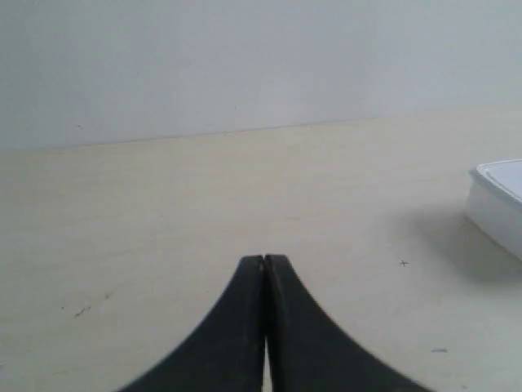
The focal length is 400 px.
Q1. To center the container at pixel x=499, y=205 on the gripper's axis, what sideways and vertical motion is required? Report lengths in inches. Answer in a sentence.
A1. To line the gripper up with the container at pixel x=499, y=205 in its own frame, it should move 10.6 in right and 4.6 in down.

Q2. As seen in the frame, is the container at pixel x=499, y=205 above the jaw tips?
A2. Yes.

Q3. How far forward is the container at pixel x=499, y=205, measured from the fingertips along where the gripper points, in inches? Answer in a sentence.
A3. Projected onto the approach axis, the distance from the fingertips to the container at pixel x=499, y=205 comes to 12.5 in.

